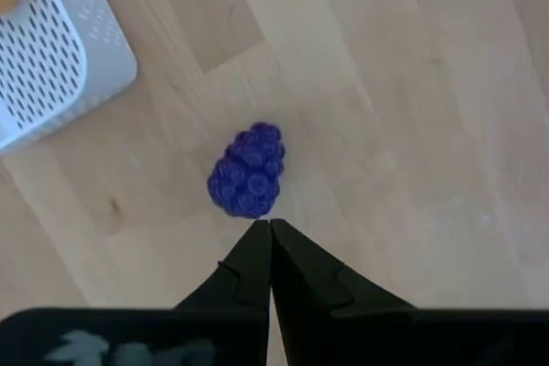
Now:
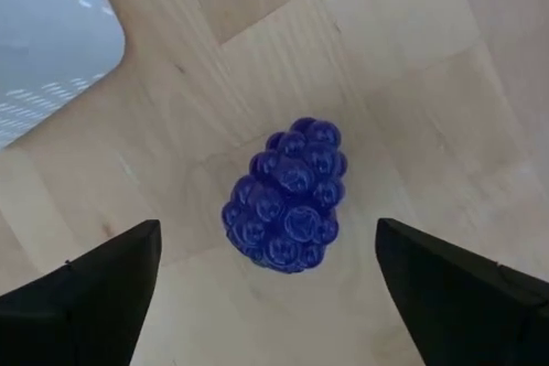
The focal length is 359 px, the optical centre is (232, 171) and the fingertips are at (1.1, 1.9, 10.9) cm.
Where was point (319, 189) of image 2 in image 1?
[268, 165]
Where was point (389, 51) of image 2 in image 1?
[309, 82]
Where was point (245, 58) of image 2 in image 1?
[220, 83]
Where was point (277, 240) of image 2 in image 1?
[243, 196]
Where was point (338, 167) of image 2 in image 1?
[279, 151]
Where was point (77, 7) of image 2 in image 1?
[114, 46]
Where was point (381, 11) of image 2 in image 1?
[305, 58]
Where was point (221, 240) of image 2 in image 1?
[201, 207]
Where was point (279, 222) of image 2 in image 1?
[244, 184]
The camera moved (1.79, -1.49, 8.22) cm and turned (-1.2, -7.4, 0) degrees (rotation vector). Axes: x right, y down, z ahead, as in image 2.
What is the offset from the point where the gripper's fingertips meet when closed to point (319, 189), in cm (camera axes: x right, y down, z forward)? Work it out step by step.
Same point in image 1: (268, 165)
Lens distortion: small
Without the rotation = (268, 165) rotated by (1.2, 7.4, 0) degrees = (316, 157)
Disparity in y = 157 - 189 = -32 px
Pixels from centre = 157 - 171 = -14 px
Depth = (focal length · move down - pixels from centre · move ahead) / disparity = (359 · (-1.49) - (-14) · 8.22) / (-32) = (-534.91 - (-115.08)) / (-32) = -419.83 / (-32) = 13.1 cm
Right of the camera = (x - centre x) · depth / focal length = (319 - 232) · 13.1 / 359 = 3.2 cm
Down from the camera = (y - centre y) · depth / focal length = (189 - 171) · 13.1 / 359 = 0.7 cm
Offset = (right, down, depth) - fingertips = (3.2, 0.7, 13.1) - (1.1, 1.9, 10.9) = (2.1, -1.2, 2.2) cm
Between the fingers? no
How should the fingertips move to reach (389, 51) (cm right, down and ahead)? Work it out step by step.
Same point in image 1: (309, 82)
Lens distortion: small
Without the rotation = (309, 82) rotated by (1.2, 7.4, 0) degrees = (360, 70)
Disparity in x = 360 - 389 = -29 px
Pixels from centre = 360 - 232 = 128 px
Depth = (focal length · move right - pixels from centre · move ahead) / disparity = (359 · 1.79 - 128 · 8.22) / (-29) = (642.61 - 1052.16) / (-29) = -409.55 / (-29) = 14.1 cm
Right of the camera = (x - centre x) · depth / focal length = (389 - 232) · 14.1 / 359 = 6.2 cm
Down from the camera = (y - centre y) · depth / focal length = (51 - 171) · 14.1 / 359 = -4.7 cm
Offset = (right, down, depth) - fingertips = (6.2, -4.7, 14.1) - (1.1, 1.9, 10.9) = (5.1, -6.6, 3.2) cm
Between the fingers? no
